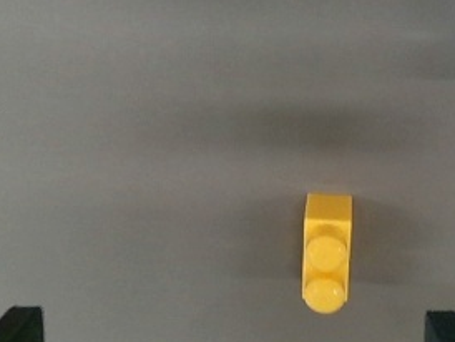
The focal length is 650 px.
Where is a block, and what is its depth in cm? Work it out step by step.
Location: (327, 251)
Edges: (324, 313), (329, 193)
Span in pixels = sqrt((329 - 324)^2 + (313 - 193)^2) = 120 px
Actual span ≈ 7.8 cm
Distance from the camera = focal length * actual span / span in pixels = 650 * 7.8 / 120 = 42.2 cm
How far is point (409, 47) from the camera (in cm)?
41.3
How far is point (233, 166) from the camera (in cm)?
45.2
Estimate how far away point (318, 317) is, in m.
0.486
